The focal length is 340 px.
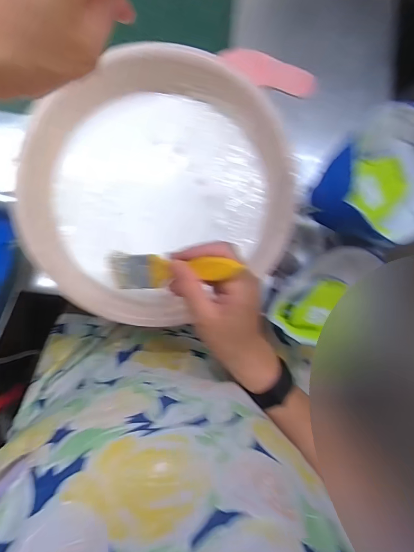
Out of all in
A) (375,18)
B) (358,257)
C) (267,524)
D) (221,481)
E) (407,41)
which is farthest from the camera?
(407,41)

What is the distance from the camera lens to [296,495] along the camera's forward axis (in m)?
0.199

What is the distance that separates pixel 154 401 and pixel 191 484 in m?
0.104

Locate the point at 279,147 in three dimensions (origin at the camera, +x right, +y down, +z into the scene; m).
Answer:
(0.083, -0.147, 0.390)

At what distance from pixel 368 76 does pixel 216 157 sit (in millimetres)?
337

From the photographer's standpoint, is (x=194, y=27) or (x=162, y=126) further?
(x=194, y=27)

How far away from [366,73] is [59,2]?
0.564m

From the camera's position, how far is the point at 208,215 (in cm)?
43.2

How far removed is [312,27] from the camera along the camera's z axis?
624 millimetres

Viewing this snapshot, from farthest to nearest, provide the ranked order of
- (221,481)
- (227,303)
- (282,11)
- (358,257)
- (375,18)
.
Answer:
(282,11), (375,18), (358,257), (227,303), (221,481)

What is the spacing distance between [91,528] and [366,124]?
0.422 meters

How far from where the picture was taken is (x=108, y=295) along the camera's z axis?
1.280 feet

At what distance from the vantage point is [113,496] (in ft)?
0.624

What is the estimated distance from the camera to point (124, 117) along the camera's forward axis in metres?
0.422

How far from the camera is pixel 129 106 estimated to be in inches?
16.55

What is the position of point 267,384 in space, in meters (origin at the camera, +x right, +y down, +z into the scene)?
(0.059, 0.106, 0.332)

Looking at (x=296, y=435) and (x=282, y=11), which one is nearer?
(x=296, y=435)

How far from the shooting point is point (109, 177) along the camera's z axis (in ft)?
1.413

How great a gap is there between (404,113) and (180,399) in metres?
0.367

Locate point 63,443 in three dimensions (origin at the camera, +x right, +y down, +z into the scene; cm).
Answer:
(-10.2, 11.9, 24.3)

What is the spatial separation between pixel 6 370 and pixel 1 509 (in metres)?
0.341

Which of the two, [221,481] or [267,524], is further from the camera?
[221,481]

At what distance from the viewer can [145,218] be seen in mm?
444
